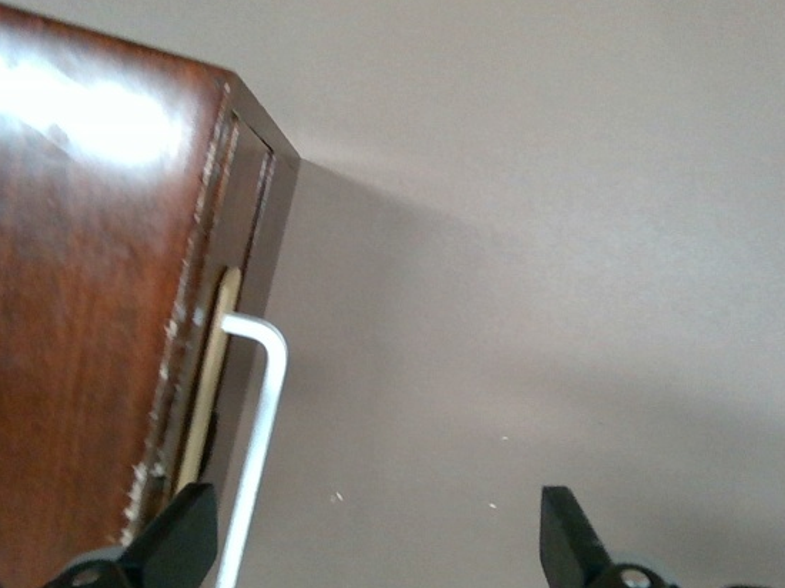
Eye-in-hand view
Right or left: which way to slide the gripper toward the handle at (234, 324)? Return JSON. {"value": "left"}
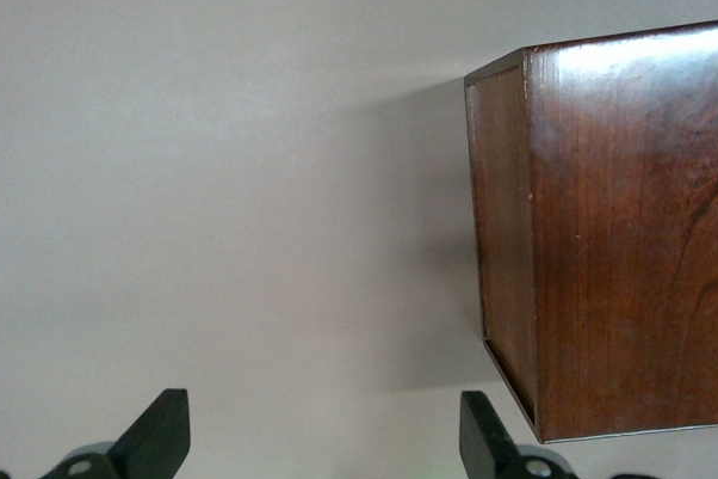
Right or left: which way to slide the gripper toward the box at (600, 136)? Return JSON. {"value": "right"}
